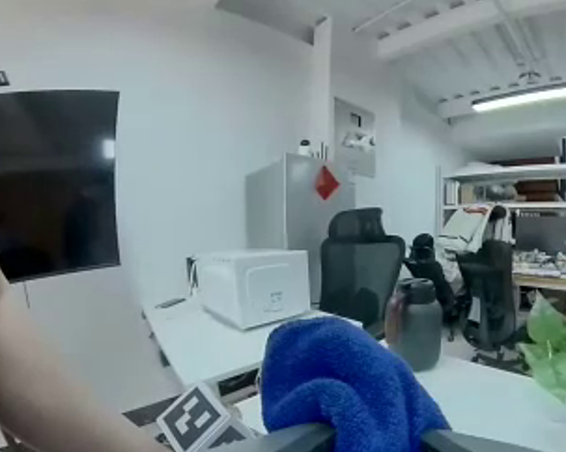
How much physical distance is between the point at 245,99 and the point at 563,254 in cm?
291.9

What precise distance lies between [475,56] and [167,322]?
10.750 ft

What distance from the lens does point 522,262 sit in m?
1.940

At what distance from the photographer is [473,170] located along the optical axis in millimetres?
2916

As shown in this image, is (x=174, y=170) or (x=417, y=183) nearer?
(x=174, y=170)

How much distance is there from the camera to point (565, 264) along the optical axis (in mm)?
1615

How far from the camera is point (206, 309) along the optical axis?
123.3 centimetres

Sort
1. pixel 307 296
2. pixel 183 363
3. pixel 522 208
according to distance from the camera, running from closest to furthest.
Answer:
pixel 183 363, pixel 307 296, pixel 522 208

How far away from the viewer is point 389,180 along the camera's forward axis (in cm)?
246.0

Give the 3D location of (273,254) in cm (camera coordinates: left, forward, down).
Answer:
(3.4, 101.7, 10.0)

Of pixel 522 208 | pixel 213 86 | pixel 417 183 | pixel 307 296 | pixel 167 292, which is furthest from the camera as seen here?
pixel 417 183

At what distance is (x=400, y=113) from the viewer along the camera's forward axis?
257.1 centimetres

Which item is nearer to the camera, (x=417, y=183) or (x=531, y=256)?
(x=531, y=256)

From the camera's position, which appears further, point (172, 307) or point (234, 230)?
point (234, 230)

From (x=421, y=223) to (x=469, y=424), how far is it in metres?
2.913

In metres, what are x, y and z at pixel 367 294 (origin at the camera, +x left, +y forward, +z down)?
(-0.395, 1.295, 0.325)

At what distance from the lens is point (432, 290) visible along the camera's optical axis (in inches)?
22.40

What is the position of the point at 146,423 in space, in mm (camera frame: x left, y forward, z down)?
(935, 1520, 1135)

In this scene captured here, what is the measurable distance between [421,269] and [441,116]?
91.03 inches

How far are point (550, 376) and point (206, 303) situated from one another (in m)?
1.209

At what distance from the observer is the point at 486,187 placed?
319.7cm

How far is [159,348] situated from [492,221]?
211.0cm

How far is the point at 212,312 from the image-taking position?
3.859ft
